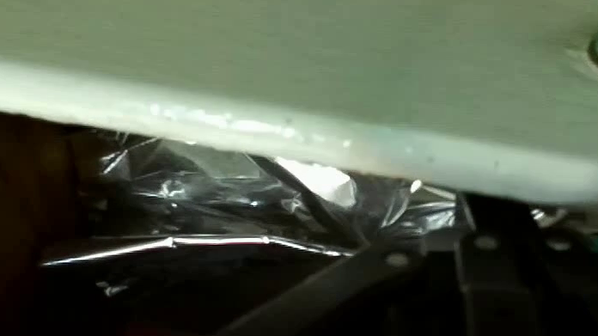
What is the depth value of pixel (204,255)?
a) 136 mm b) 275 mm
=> b
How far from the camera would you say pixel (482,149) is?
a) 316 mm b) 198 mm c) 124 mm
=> c
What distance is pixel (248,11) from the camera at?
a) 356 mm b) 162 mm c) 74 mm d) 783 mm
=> b
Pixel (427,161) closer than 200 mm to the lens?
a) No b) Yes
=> b
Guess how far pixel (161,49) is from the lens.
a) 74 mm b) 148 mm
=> b
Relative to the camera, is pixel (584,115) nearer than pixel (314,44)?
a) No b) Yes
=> b
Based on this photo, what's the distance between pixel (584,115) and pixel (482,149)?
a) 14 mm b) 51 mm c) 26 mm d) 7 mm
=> c
